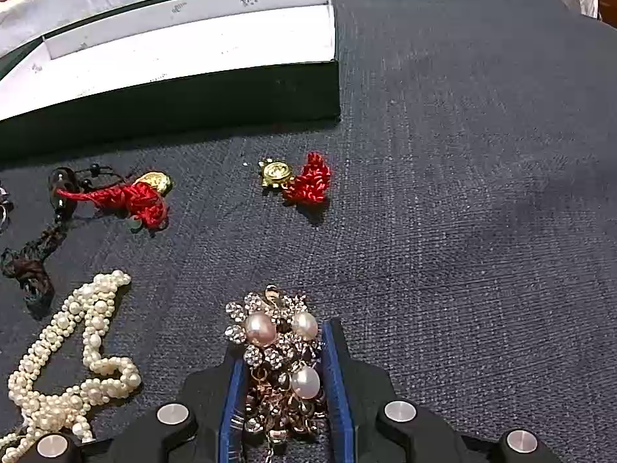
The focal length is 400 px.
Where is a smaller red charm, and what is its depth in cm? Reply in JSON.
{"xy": [305, 189], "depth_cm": 16.2}
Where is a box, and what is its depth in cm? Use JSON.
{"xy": [246, 53], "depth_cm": 27.8}
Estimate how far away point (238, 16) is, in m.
0.343
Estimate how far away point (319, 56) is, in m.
0.259
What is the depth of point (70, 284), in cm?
16.0
